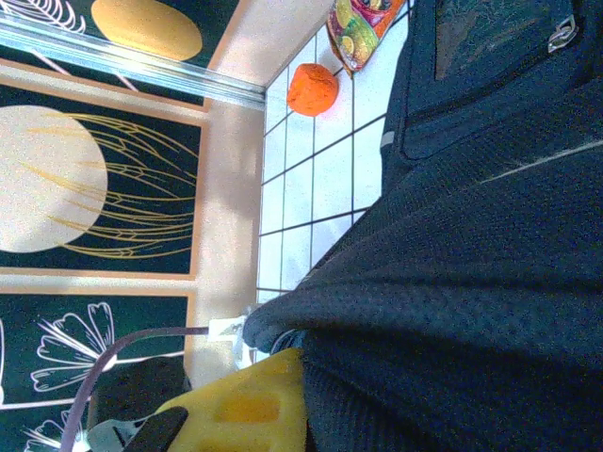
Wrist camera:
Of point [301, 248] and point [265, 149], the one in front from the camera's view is point [301, 248].
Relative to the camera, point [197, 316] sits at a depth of 73.0 cm.
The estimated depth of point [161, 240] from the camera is 71.6 cm.
